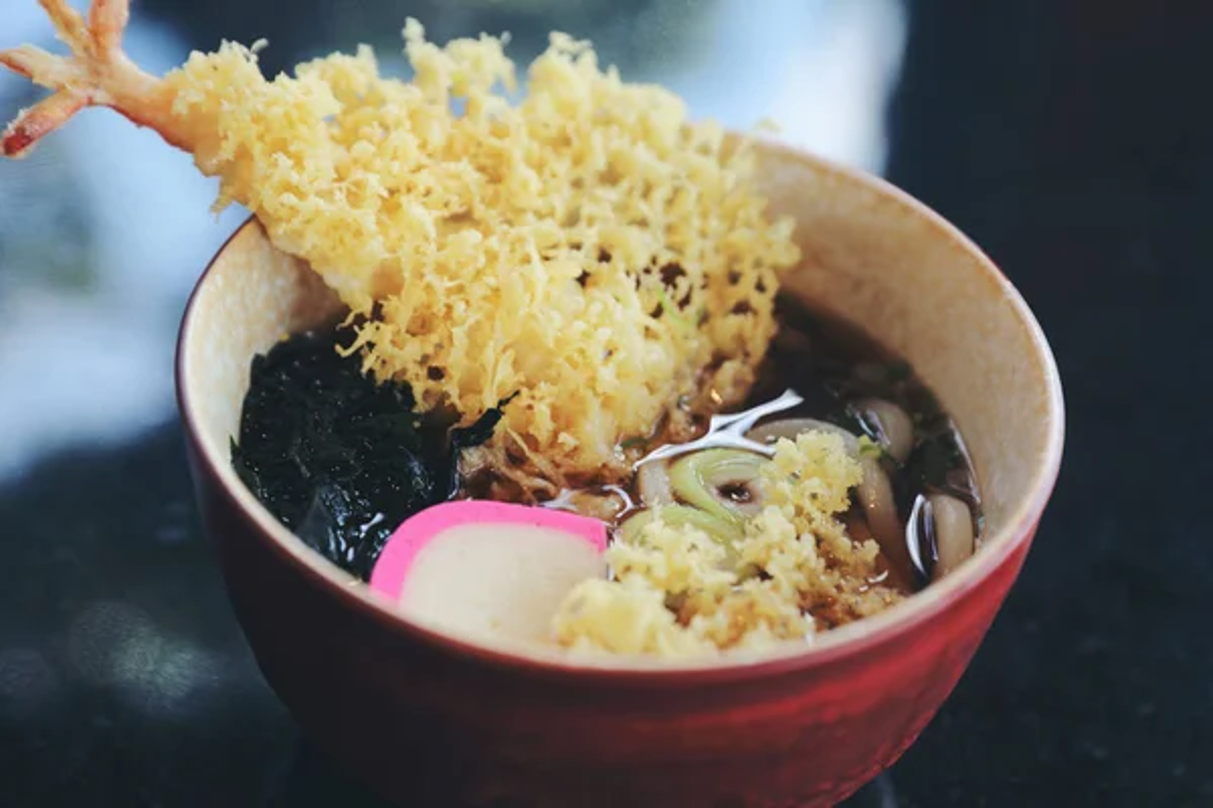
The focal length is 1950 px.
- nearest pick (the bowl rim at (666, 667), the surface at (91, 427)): the bowl rim at (666, 667)
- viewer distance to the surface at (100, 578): 43.6 cm
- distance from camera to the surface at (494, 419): 41.2 cm
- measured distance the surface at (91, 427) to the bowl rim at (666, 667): 20.3 cm
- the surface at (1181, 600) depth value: 45.4 cm
